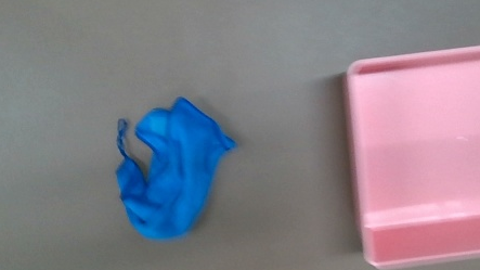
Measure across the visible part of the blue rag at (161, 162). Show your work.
Real size ≈ 18.3 cm
Opposite edges: (130, 221), (192, 104)
Size in pixels = sqrt((192 - 130)^2 + (221 - 104)^2) = 132 px
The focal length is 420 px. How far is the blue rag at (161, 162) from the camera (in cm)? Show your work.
Distance from the camera = focal length * real size / size in pixels = 420 * 18.3 / 132 = 58.2 cm
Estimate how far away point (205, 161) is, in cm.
56.2
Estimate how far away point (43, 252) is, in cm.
60.1
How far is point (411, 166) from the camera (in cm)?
57.2
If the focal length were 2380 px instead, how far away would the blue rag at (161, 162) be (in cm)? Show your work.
Distance from the camera = focal length * real size / size in pixels = 2380 * 18.3 / 132 = 330.0 cm
